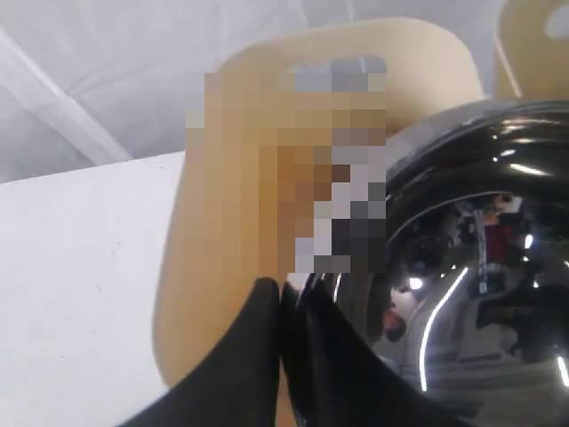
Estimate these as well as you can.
Q: Is the camera closer to point (266, 353) than to point (234, 159)? Answer yes or no.
A: Yes.
Q: Work out which of point (79, 124) and point (41, 326) is closer to the camera.
A: Looks like point (41, 326).
Q: What's the distance from my viewpoint to point (414, 36)?
A: Estimated at 0.292 metres.
Q: distance from camera to point (62, 409)?
A: About 0.366 metres from the camera.
Q: What distance separates point (74, 68) from the camera?
A: About 0.462 metres.
Q: Estimate the true distance between point (79, 124) and point (266, 353).
A: Estimated: 0.525 metres.
Q: Compute the norm of the vector from point (74, 68) to point (414, 36).
A: 0.351 metres
